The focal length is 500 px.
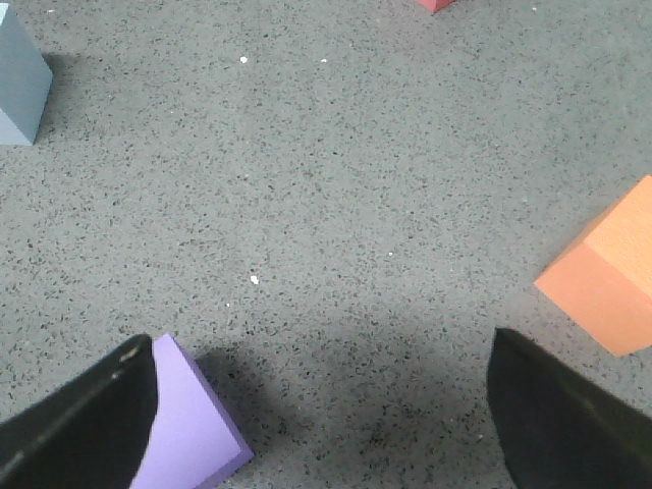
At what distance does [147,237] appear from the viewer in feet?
0.99

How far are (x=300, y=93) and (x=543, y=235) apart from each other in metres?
0.19

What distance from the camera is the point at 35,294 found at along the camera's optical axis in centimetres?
28.4

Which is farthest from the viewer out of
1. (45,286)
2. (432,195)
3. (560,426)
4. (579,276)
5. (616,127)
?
(616,127)

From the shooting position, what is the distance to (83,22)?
0.37 metres

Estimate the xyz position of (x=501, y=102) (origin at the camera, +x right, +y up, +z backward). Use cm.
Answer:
(12.8, 9.3, -36.0)

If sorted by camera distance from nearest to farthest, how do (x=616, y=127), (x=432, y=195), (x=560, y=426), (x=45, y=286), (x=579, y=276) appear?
1. (x=560, y=426)
2. (x=579, y=276)
3. (x=45, y=286)
4. (x=432, y=195)
5. (x=616, y=127)

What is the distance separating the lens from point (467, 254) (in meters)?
0.31

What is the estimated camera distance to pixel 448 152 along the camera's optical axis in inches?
13.34

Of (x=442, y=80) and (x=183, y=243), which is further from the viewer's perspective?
(x=442, y=80)

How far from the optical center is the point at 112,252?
0.30 meters

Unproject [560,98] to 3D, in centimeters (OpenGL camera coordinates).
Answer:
(17.1, 9.7, -36.4)

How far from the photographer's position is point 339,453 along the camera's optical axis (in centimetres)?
25.7

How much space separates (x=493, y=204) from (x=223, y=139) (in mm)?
182

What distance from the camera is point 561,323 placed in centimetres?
29.2

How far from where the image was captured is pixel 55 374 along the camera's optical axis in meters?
0.27

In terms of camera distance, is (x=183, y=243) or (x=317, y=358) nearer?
(x=317, y=358)

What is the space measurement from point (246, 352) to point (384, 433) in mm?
85

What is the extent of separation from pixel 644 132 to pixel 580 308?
0.16 m

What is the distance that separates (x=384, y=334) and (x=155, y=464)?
137 mm

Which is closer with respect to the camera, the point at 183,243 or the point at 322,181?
the point at 183,243

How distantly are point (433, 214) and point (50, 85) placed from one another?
0.27 m

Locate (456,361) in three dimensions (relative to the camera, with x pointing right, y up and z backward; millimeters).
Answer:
(75, -71, -280)
